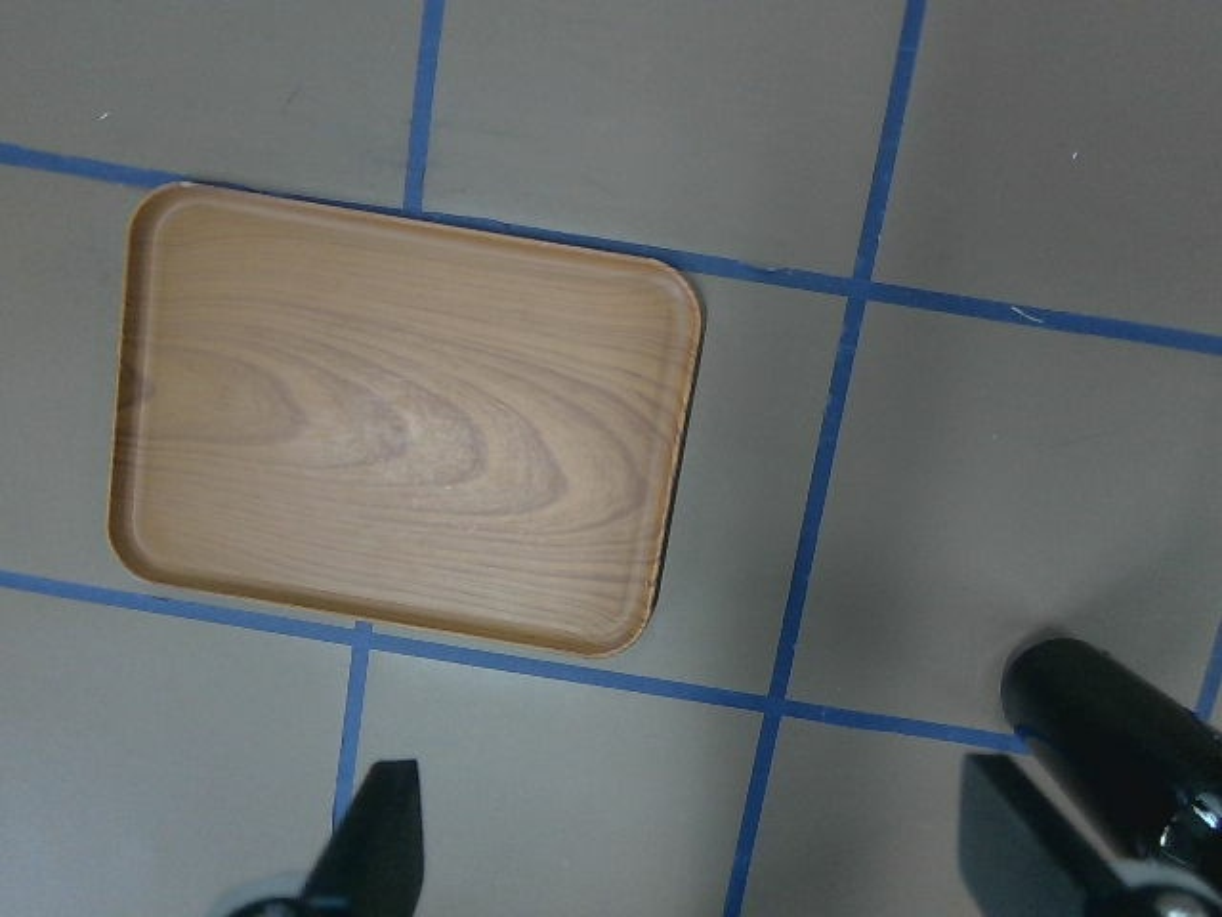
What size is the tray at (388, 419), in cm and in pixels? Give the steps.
True span: about 31.5 cm
Opposite edges: (121, 374), (677, 467)
Span in the image = sqrt((677 - 121)^2 + (467 - 374)^2) = 564 px
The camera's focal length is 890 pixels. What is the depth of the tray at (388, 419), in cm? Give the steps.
Distance = focal length * true span / span in the image = 890 * 31.5 / 564 = 49.7 cm
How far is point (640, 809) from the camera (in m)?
0.530
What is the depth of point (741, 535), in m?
0.501
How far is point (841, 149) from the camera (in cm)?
46.6
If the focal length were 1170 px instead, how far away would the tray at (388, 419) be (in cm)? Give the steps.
Distance = focal length * true span / span in the image = 1170 * 31.5 / 564 = 65.3 cm
